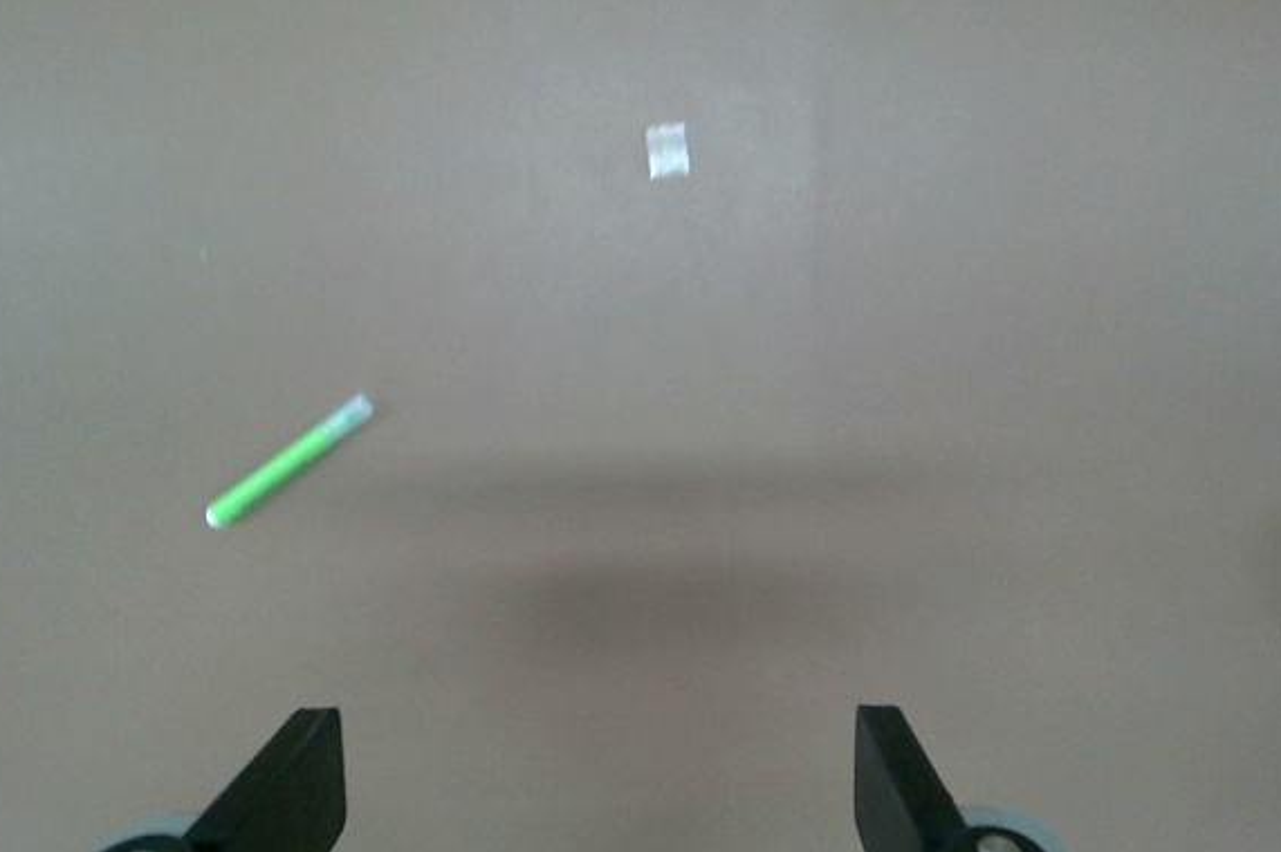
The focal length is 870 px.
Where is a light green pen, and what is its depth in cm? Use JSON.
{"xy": [357, 411], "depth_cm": 56.1}
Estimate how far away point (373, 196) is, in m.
0.547
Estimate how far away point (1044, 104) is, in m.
0.531
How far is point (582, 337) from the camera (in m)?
0.555
